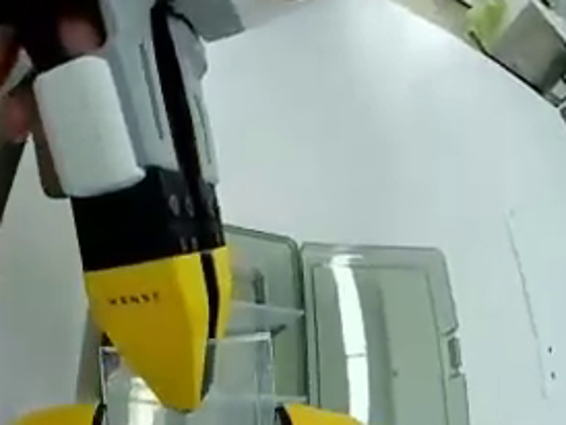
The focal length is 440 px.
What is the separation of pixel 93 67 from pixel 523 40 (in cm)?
428.1

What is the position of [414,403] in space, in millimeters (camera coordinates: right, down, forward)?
(94, 125, 266)

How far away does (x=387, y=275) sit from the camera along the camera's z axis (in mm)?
313

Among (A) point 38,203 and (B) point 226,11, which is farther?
(A) point 38,203

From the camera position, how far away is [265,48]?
19.41 inches

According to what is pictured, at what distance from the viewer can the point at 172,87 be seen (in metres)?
0.141

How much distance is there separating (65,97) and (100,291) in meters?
0.047

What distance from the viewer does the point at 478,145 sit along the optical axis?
63.8cm

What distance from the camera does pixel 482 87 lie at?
0.806 meters

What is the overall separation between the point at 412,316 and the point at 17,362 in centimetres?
26.3

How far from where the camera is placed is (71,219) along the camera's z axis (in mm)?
273

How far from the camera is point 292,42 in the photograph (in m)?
0.530

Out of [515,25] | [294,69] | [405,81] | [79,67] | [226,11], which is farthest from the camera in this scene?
[515,25]

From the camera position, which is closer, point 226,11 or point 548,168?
point 226,11

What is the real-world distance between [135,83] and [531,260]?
61.6 cm

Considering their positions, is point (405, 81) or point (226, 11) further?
point (405, 81)

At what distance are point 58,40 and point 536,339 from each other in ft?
1.893

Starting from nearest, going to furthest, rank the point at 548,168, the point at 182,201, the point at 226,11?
the point at 182,201 < the point at 226,11 < the point at 548,168

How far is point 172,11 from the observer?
13.4cm

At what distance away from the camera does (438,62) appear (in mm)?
746

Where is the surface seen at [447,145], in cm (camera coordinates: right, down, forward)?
(23.5, -9.1, 58.0)

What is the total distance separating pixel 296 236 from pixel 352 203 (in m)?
0.084

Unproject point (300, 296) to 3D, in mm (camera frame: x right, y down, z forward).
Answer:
(12, 53, 274)
